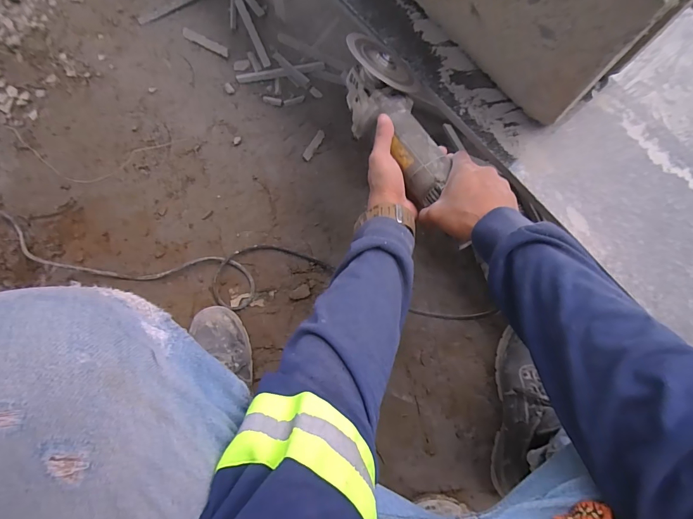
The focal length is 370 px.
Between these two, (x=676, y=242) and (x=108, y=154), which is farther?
(x=108, y=154)

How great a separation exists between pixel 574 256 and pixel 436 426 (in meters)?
0.430

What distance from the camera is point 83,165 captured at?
2.361 feet

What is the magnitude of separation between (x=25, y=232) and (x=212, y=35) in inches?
21.46

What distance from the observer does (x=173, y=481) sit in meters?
0.193

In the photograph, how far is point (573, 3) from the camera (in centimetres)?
33.3

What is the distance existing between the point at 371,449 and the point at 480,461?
44.3 centimetres

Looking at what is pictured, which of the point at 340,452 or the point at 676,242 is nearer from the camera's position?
the point at 340,452

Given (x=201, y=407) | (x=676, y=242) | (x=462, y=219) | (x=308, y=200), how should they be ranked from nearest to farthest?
(x=201, y=407), (x=462, y=219), (x=676, y=242), (x=308, y=200)

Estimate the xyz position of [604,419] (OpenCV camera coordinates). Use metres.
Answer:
(0.175, 0.109, 0.249)

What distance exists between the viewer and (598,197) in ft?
1.469

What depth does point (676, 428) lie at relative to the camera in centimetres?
21.4

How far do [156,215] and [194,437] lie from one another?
0.593m

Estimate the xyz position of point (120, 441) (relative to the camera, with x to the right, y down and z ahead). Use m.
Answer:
(-0.107, 0.086, 0.174)

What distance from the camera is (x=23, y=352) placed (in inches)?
6.31

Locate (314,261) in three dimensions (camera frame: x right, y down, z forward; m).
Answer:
(-0.060, 0.004, 0.693)

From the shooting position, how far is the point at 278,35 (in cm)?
76.6

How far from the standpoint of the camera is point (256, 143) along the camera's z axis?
2.421 ft

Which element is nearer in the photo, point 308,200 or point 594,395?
point 594,395

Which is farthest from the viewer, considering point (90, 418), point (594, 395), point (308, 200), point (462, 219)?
point (308, 200)

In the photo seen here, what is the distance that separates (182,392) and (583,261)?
319 mm

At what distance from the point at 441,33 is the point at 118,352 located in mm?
517

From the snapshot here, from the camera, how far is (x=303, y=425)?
23.1 cm
